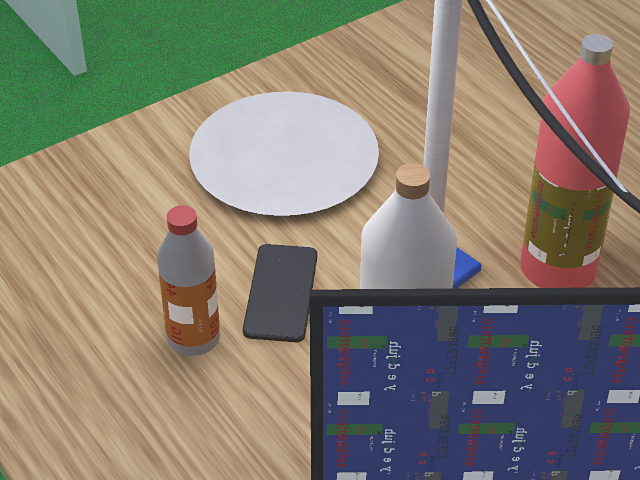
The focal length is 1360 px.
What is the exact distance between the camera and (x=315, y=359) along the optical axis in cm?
94.8

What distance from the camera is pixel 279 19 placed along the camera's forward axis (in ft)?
10.787

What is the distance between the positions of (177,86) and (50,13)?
0.329m

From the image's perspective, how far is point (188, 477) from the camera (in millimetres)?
1347

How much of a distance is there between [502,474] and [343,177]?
666mm

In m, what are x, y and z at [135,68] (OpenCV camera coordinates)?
(-0.426, -0.396, 3.150)

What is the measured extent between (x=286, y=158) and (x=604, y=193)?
0.426 m

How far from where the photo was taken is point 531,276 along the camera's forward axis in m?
1.532

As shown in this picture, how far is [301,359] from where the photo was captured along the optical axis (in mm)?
1456

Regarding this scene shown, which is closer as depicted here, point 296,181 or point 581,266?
point 581,266

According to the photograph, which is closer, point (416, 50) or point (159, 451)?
point (159, 451)

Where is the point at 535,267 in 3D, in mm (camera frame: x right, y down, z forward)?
(240, 31, 1517)

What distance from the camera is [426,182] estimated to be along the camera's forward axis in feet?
3.916

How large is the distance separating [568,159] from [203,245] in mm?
382

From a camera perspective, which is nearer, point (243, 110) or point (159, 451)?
point (159, 451)

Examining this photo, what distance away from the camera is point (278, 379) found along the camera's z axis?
1436 mm

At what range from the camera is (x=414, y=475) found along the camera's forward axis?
1.043m
